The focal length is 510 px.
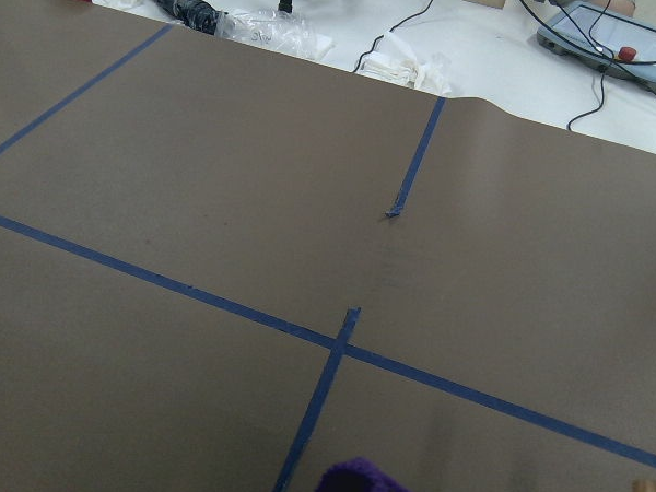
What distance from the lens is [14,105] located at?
22.69 inches

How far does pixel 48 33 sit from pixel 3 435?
22.34 inches

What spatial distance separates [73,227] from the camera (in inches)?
18.22

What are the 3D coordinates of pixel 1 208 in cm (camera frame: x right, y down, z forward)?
(-30.2, -3.5, 47.1)

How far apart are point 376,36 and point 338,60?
12.8 centimetres

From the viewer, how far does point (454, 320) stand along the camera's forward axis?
16.92 inches

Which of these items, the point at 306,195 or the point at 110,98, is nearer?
the point at 306,195

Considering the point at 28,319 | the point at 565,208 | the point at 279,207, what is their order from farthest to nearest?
the point at 565,208, the point at 279,207, the point at 28,319

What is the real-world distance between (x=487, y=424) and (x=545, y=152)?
0.36m

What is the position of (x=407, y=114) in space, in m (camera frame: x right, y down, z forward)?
(0.098, -0.163, 0.629)

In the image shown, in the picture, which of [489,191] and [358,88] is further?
[358,88]

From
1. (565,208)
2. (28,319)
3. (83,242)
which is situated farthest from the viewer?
(565,208)

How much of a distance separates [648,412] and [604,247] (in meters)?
0.17

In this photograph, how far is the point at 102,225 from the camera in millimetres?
467

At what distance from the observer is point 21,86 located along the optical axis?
1.973ft

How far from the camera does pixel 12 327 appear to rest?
0.39 meters

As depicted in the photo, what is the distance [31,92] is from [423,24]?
740 millimetres

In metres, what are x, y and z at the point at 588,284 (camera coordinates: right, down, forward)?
(0.241, 0.036, 0.468)

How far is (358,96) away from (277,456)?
17.90 inches

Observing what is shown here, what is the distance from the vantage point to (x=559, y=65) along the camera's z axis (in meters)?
0.96

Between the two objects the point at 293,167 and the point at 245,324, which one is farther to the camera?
the point at 293,167

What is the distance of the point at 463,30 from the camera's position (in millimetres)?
1026

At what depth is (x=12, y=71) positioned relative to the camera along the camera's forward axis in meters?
0.62
